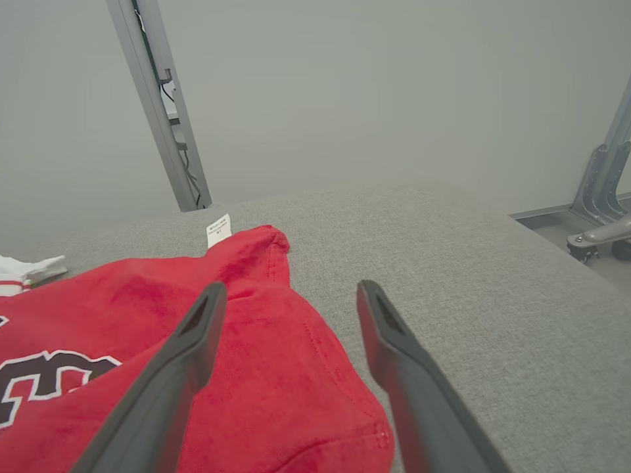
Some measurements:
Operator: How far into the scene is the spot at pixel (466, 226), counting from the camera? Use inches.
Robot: The camera is 12.1in from the spot at pixel (466, 226).
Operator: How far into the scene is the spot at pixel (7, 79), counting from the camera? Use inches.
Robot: The camera is 18.3in from the spot at pixel (7, 79).
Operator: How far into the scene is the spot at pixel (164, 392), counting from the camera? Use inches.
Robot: The camera is 2.4in from the spot at pixel (164, 392).
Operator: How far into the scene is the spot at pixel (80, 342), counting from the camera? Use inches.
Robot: The camera is 6.9in from the spot at pixel (80, 342).
